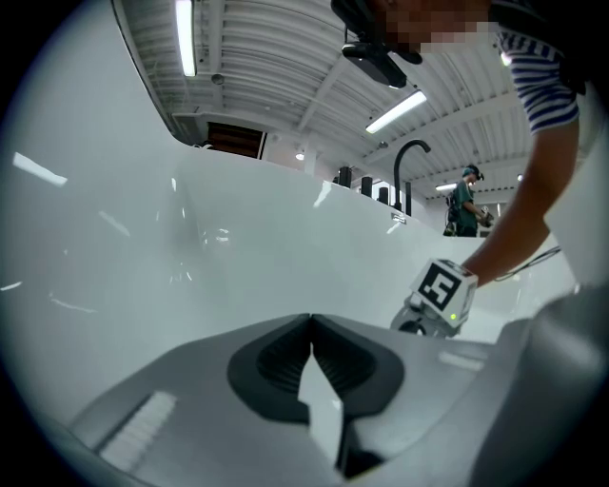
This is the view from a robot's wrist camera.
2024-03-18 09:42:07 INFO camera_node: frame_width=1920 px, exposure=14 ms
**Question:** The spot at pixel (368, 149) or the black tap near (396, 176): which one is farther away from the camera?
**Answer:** the spot at pixel (368, 149)

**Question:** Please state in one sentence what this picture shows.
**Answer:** The picture is a wide-angle view from a gripper inside a glossy white tub, with a person wearing head-mounted equipment leaning over its edge.

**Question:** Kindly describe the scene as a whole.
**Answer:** A gripper with dark jaws occupies the foreground inside a glossy white basin, and a person in a striped top reaches in with a device bearing a black-and-white marker. A dark curved faucet stands at the rim, and another person is visible in the background. Overhead is a white ceiling with beams and bright strip lights.

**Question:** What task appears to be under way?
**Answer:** Apparently cleaning a white tub

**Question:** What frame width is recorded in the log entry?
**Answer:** 1920 px

